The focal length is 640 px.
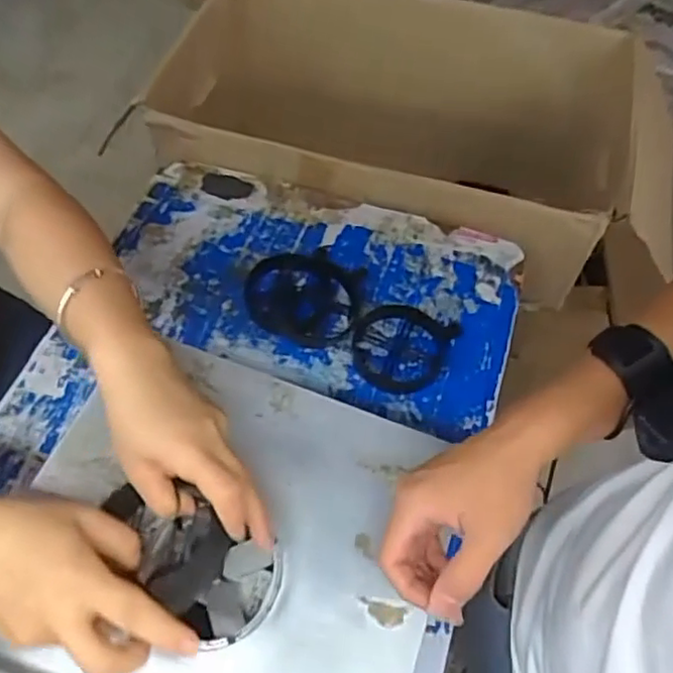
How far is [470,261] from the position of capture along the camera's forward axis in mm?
789

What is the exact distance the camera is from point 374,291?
769mm

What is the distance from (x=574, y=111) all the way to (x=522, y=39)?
7.60 inches

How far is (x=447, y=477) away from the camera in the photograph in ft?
1.328

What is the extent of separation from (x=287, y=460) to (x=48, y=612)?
189mm

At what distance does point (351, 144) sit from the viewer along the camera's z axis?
1203 mm

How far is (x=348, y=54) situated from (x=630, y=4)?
1.756m

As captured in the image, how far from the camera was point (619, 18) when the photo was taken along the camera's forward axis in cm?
226.8

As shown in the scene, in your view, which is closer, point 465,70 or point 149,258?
point 149,258

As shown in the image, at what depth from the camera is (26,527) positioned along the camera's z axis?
0.377 meters

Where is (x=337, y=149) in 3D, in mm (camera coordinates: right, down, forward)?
(2, -364, 1216)

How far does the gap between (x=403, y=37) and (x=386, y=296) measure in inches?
21.67

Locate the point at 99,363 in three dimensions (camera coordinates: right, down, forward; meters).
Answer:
(-0.163, 0.018, 0.435)

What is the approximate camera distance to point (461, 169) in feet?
4.121

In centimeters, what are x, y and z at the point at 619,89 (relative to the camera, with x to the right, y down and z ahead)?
(49.5, -43.5, 111.1)

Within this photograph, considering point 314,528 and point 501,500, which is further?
point 314,528

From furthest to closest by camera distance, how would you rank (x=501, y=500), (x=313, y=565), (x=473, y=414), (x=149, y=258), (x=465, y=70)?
(x=465, y=70)
(x=149, y=258)
(x=473, y=414)
(x=313, y=565)
(x=501, y=500)

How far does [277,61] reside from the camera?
3.874ft

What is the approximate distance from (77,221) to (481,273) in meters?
0.475

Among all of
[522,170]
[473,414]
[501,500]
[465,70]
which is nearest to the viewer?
[501,500]

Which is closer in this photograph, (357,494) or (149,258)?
(357,494)

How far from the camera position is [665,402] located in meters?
0.405

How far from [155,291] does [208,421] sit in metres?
0.375
